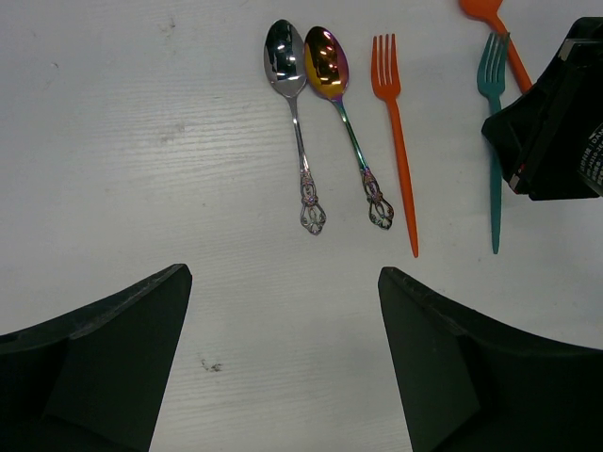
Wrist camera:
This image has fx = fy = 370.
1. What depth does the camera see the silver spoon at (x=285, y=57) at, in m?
It's about 0.273 meters away.
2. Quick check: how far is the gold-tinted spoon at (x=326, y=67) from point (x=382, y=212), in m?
Looks like 0.120 meters.
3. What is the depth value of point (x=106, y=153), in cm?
Estimated at 28.5 centimeters.
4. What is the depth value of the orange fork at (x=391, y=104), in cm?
It's about 29.6 centimeters away.
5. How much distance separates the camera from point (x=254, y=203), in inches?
I'd say 11.5 inches.
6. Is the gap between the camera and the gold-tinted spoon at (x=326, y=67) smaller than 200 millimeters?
no
